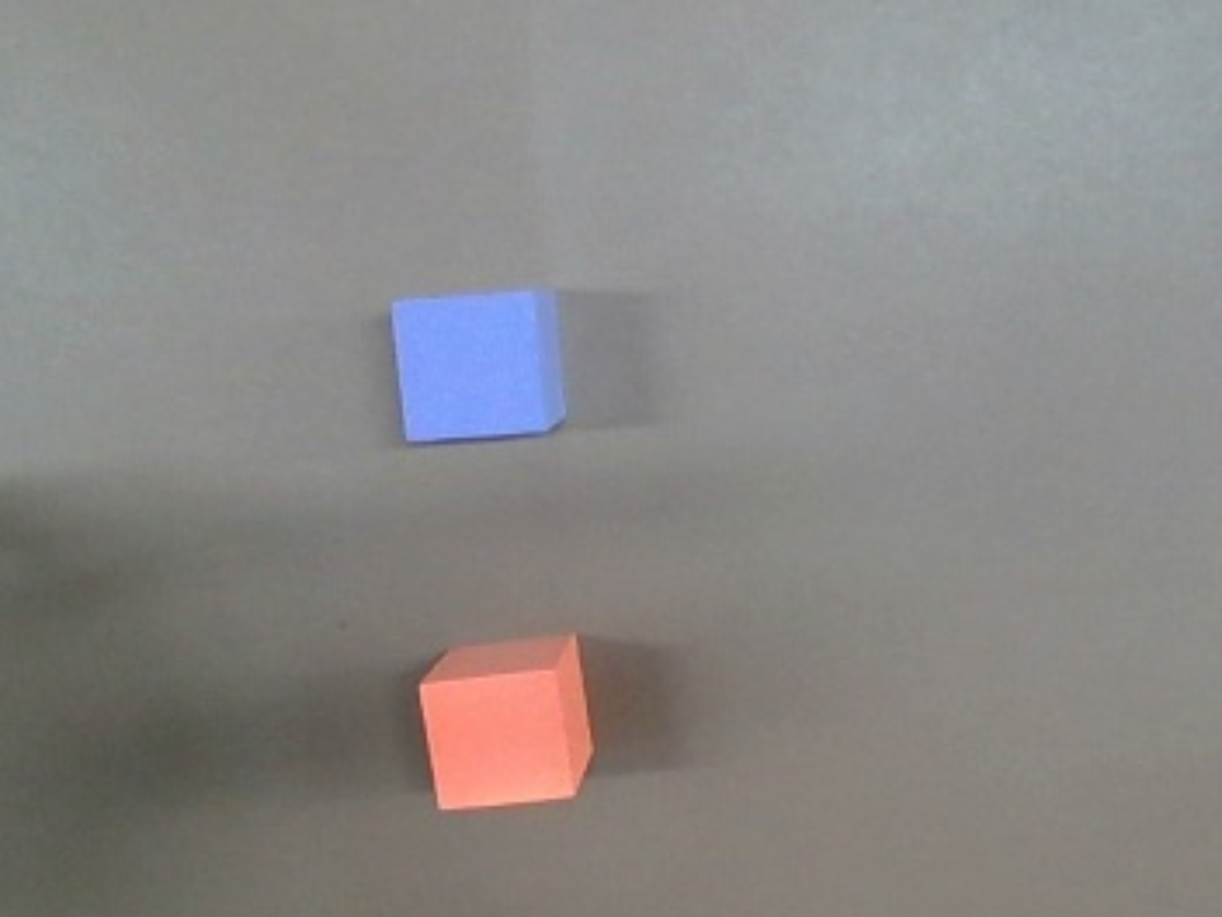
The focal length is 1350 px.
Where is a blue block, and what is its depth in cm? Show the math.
Position in the image: (480, 356)
Opposite edges: (400, 373), (559, 360)
Size in the image = √((559 - 400)² + (373 - 360)²) = 160 px
True size ≈ 6.7 cm
Distance from the camera = focal length × true size / size in the image = 1350 × 6.7 / 160 = 56.5 cm
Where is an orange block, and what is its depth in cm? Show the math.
Position in the image: (501, 703)
Opposite edges: (496, 643), (516, 805)
Size in the image = √((516 - 496)² + (805 - 643)²) = 163 px
True size ≈ 7.4 cm
Distance from the camera = focal length × true size / size in the image = 1350 × 7.4 / 163 = 61.3 cm
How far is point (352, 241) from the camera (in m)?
0.612
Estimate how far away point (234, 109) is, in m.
0.602
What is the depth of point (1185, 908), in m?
0.661
